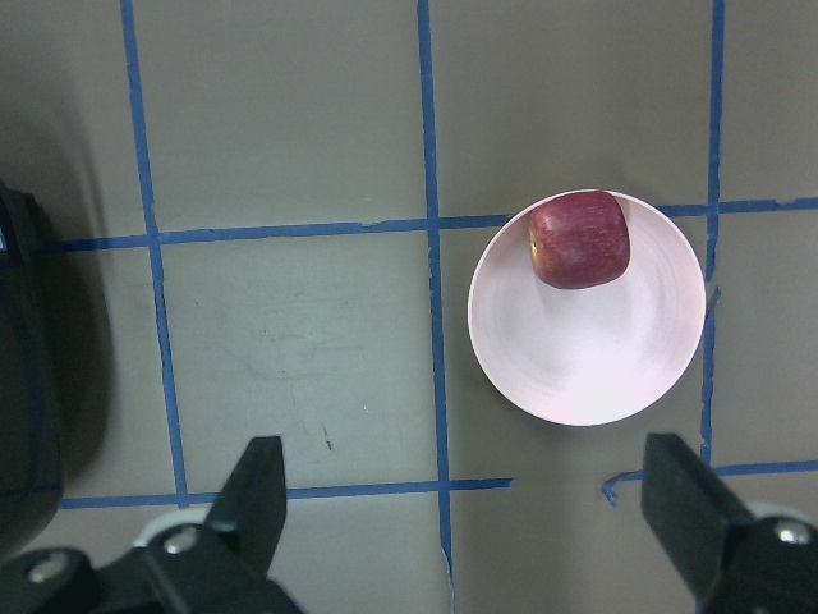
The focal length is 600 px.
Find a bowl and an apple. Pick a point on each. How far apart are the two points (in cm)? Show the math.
Bowl: pixel (586, 357), depth: about 52.5 cm
Apple: pixel (578, 230), depth: about 43.7 cm
Offset across the image: about 10.5 cm
Depth offset = 52.5 - 43.7 = 8.8 cm
Straight-line distance = sqrt(offset across the image^2 + depth offset^2) = sqrt(10.5^2 + 8.8^2) = 13.7 cm
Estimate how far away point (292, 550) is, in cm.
55.6
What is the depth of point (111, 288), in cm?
51.7
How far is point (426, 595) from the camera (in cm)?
56.3
